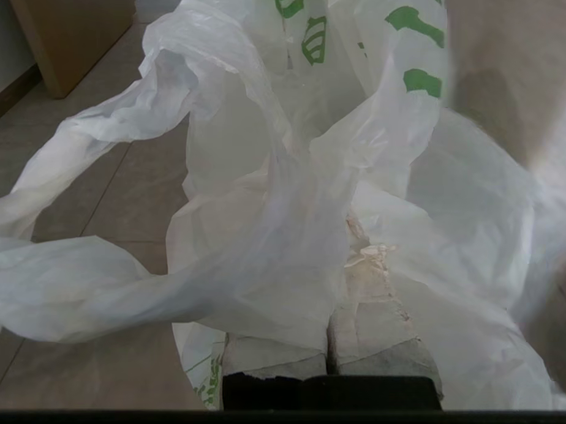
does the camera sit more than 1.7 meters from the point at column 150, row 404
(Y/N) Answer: N
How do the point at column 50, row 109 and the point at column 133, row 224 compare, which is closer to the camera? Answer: point at column 133, row 224
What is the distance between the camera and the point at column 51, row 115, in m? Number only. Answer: 1.55
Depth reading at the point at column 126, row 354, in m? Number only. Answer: 0.81
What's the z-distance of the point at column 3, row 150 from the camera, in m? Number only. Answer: 1.36
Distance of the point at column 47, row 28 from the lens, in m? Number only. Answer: 1.53
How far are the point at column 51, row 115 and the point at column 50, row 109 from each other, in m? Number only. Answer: 0.06
